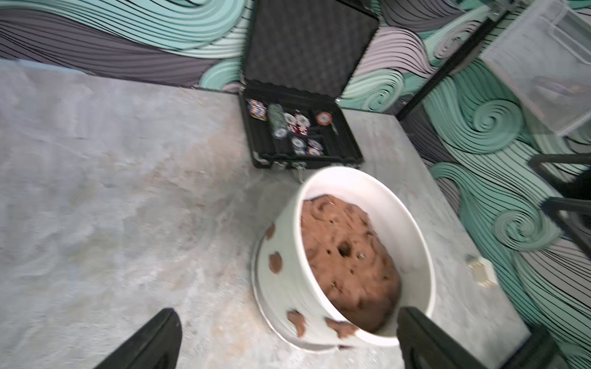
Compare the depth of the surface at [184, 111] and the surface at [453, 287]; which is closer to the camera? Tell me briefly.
Pretty sure it's the surface at [184, 111].
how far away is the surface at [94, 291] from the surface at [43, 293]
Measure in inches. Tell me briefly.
That's roughly 1.9 inches.
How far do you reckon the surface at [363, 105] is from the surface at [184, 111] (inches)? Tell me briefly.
About 23.0 inches.
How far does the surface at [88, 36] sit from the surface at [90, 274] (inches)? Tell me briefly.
About 15.5 inches apart.
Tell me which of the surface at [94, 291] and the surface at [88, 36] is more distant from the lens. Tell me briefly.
I think the surface at [88, 36].
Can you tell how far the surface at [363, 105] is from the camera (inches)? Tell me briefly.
Roughly 31.5 inches.
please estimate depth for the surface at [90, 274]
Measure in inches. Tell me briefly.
Estimated at 10.9 inches.
